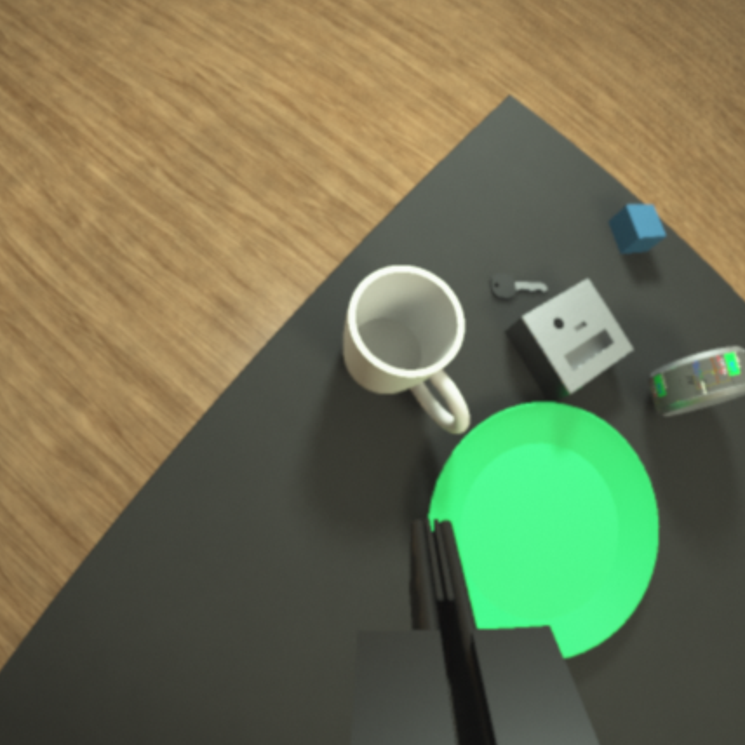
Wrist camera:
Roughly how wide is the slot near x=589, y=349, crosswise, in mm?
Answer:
13
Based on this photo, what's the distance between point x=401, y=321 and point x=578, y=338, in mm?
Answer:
132
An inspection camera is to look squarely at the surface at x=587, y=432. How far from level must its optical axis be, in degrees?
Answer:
59
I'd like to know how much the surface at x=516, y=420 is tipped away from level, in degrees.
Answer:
32
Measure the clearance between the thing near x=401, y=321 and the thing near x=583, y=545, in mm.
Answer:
13
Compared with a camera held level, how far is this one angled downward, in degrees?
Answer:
71
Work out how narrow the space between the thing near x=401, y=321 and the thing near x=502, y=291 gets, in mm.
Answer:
71
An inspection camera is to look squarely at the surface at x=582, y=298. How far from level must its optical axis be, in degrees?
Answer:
90
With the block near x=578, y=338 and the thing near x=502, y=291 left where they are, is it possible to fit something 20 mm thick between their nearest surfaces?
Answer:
Nope.
